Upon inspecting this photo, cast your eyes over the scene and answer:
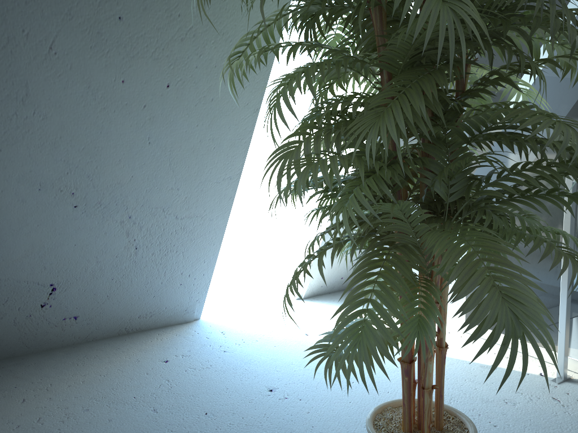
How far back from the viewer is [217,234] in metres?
2.53

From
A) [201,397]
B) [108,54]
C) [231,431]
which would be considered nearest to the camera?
[108,54]

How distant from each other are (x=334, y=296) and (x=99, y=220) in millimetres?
1755

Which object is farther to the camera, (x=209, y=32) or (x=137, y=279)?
(x=137, y=279)

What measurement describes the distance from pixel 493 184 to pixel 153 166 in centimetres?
142

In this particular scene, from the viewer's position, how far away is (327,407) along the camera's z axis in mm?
1923

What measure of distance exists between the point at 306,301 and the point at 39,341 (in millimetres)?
1569

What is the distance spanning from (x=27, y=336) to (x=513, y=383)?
7.35 ft

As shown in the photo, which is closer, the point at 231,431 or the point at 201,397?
the point at 231,431

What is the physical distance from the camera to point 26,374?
7.53 ft

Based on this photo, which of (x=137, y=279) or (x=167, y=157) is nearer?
(x=167, y=157)

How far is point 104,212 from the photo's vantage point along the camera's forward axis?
211 cm

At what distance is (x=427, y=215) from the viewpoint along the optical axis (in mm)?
1071

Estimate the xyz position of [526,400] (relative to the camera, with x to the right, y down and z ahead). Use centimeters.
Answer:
(92, 71, 194)

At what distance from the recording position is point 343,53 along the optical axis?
4.05 feet

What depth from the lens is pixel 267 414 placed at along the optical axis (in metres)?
1.89

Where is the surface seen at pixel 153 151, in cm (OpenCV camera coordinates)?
(-54, -26, 201)

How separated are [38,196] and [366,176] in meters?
1.35

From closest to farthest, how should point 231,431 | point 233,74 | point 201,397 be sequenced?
point 233,74, point 231,431, point 201,397

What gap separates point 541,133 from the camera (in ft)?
7.22

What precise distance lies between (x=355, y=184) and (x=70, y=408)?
1562 mm

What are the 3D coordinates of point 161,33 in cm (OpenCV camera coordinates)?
(-43, -62, 169)

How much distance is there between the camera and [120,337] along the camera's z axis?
8.94 feet
